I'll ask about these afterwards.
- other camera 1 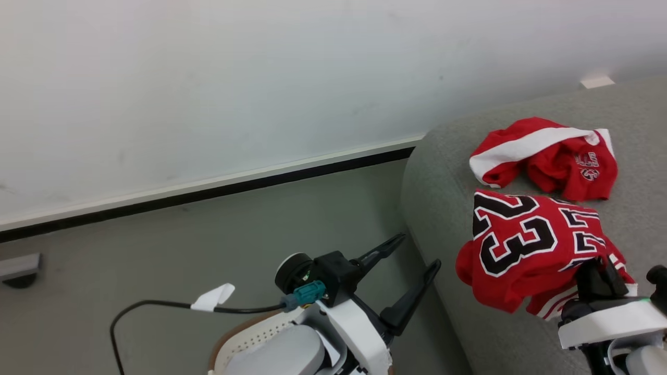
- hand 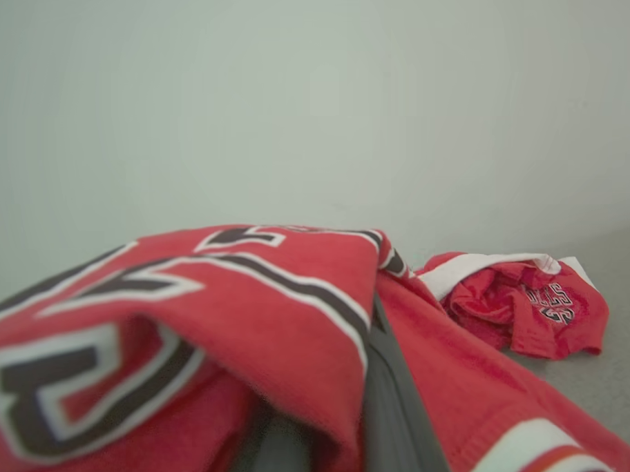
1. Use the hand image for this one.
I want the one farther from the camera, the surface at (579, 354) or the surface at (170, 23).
The surface at (170, 23)
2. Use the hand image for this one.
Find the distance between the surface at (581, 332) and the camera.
10.7 inches
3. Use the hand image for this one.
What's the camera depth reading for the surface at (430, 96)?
25.6 inches
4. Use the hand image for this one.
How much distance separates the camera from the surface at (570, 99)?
25.2 inches
